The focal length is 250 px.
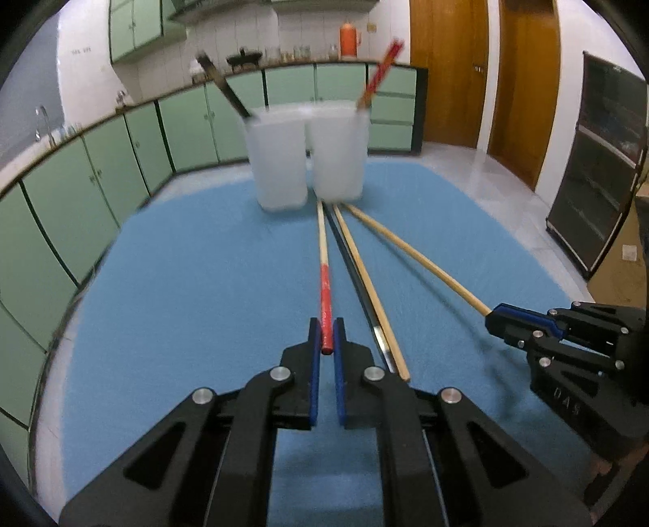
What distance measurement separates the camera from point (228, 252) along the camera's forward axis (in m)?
0.25

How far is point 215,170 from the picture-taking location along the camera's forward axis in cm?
177.8

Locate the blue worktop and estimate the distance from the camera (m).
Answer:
(183,292), 0.213 m

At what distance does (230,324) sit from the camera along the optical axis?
0.612 feet

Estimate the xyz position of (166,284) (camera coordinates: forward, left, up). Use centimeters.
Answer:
(22.0, 16.6, -1.9)

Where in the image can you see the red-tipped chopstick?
(325, 300)

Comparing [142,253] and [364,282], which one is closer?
[364,282]

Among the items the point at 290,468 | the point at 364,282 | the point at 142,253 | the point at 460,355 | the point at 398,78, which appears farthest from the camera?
the point at 398,78

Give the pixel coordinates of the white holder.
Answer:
(280, 159)

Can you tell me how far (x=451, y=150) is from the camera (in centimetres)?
205.5

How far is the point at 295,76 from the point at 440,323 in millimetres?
1821

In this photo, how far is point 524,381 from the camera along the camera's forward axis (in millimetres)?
132

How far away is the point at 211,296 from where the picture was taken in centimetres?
20.8

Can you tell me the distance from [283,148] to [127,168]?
1.66 meters

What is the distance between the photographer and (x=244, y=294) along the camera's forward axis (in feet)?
0.69

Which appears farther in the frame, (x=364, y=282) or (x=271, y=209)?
(x=271, y=209)

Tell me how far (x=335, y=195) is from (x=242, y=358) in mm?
225

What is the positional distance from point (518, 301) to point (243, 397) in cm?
24.5

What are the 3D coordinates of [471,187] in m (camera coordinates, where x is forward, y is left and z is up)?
(1.453, -0.998, 0.549)

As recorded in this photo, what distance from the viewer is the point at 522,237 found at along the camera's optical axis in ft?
3.48
